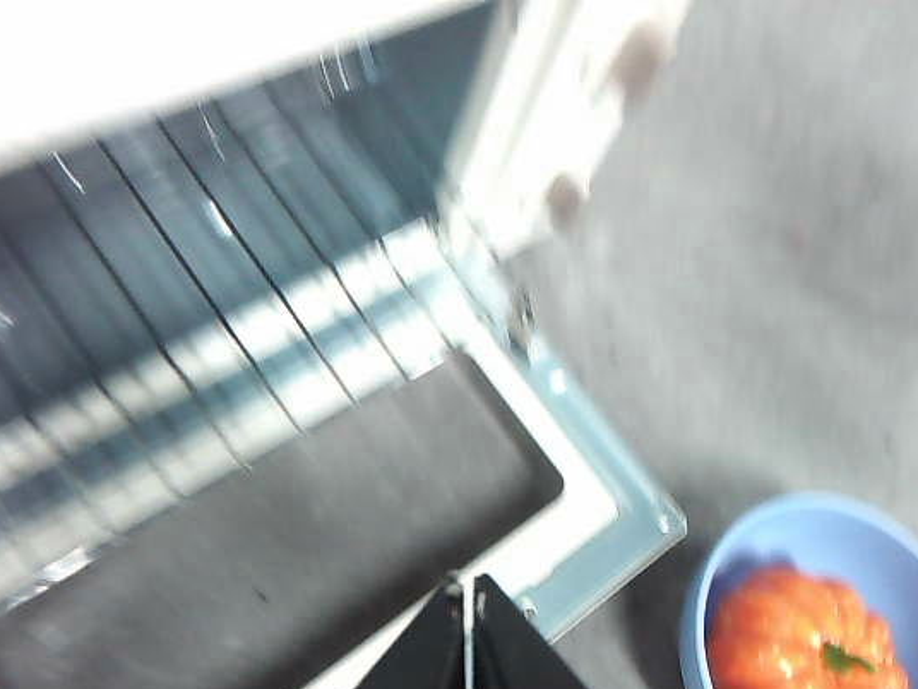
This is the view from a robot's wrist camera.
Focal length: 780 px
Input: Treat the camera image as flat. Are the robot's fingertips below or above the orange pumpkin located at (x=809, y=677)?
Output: The robot's fingertips appear above the orange pumpkin located at (x=809, y=677) in the camera image.
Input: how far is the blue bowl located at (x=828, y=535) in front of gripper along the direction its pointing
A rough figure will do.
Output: Looks like 22 centimeters.
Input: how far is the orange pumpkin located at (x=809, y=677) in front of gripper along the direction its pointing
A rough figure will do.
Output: Looks like 15 centimeters.
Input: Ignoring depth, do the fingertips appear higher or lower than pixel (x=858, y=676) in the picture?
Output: In the picture, the fingertips appear higher than pixel (x=858, y=676).
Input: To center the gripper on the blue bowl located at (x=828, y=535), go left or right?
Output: Right, judging by the image.
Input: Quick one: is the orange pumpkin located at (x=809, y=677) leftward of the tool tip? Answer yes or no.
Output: no
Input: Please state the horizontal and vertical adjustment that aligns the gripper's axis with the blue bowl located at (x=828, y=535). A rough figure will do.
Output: Aligning the claw with the blue bowl located at (x=828, y=535) in the gripper frame takes 17 centimeters to the right and 11 centimeters down.
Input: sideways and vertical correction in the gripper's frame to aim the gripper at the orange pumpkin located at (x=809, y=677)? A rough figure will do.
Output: It's 14 centimeters to the right and 14 centimeters down in the gripper's frame.
